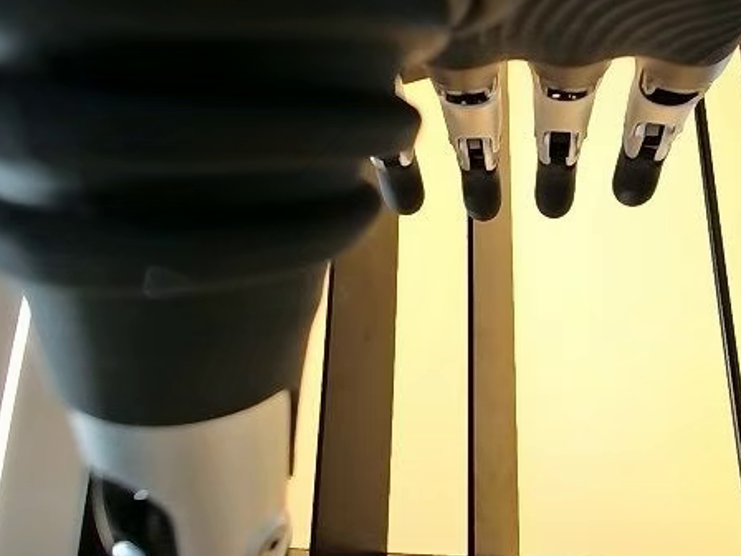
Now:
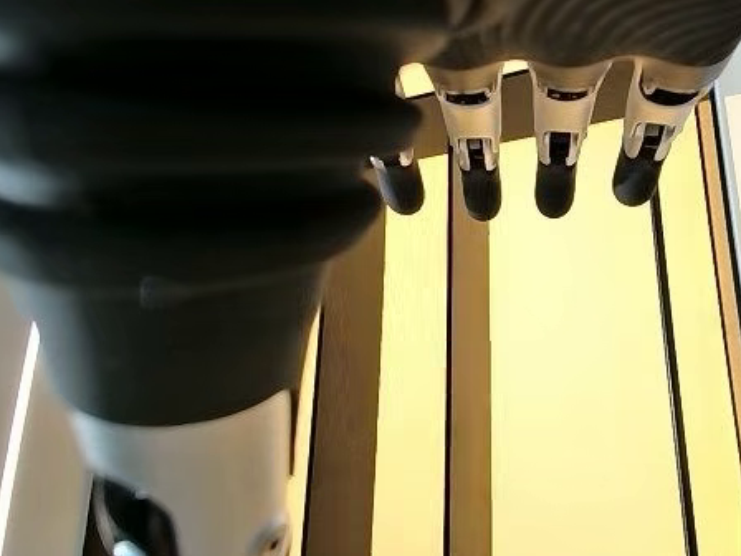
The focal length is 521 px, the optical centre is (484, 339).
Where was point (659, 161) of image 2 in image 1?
on the gripper
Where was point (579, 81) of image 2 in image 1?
on the gripper
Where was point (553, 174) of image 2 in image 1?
on the gripper
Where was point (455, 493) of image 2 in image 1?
[478, 406]
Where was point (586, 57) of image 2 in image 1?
on the gripper
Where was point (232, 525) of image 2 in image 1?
on the gripper
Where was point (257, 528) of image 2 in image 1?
on the gripper
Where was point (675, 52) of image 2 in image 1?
on the gripper
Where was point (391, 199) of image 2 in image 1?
on the gripper
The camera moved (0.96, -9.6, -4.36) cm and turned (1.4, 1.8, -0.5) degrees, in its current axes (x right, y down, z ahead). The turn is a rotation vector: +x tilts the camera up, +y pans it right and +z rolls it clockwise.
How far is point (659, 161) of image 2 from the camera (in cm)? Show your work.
In image 1: it moves with the camera, so can't triangulate
Depth ≈ 14.4 cm
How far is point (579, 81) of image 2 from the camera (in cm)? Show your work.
In image 1: it moves with the camera, so can't triangulate
Depth ≈ 9.6 cm
